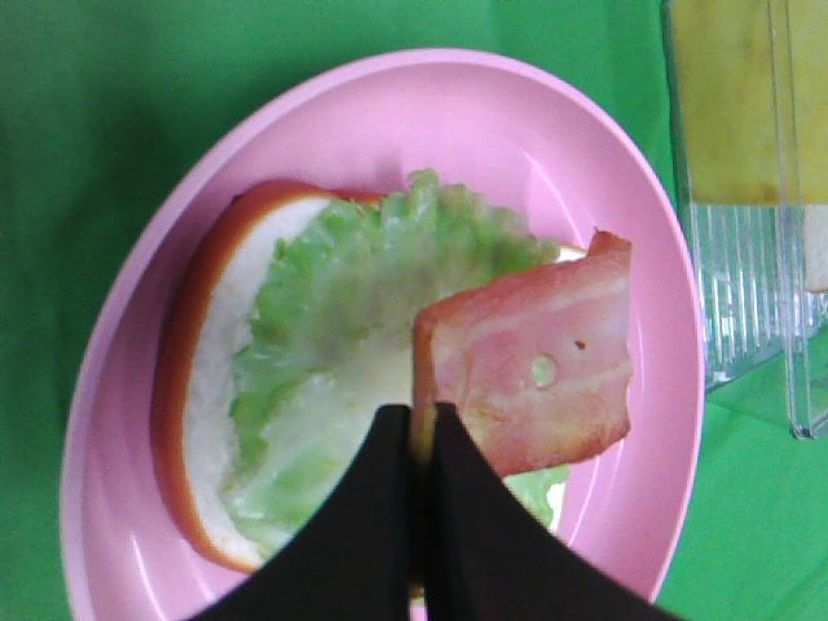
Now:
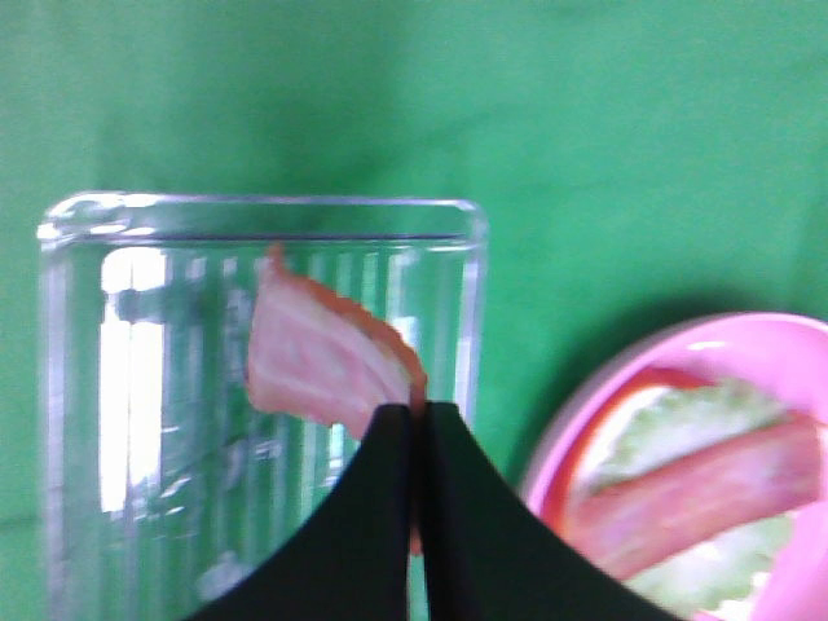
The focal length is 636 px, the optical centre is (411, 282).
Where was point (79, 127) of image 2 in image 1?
out of view
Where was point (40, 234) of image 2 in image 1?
out of view
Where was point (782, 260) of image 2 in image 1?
[483, 21]
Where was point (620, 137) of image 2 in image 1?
out of view
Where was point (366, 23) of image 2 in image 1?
out of view
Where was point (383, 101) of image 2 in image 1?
out of view
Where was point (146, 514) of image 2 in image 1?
out of view
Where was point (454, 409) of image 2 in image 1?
on the gripper
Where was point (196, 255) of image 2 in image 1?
out of view
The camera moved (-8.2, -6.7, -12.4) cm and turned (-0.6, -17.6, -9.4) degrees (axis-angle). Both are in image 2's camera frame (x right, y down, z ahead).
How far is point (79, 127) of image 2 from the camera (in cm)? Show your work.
In image 1: out of view, so can't triangulate
Depth by eye ≈ 22.1 cm
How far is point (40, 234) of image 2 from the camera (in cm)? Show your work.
In image 1: out of view, so can't triangulate
Depth by eye ≈ 22.2 cm
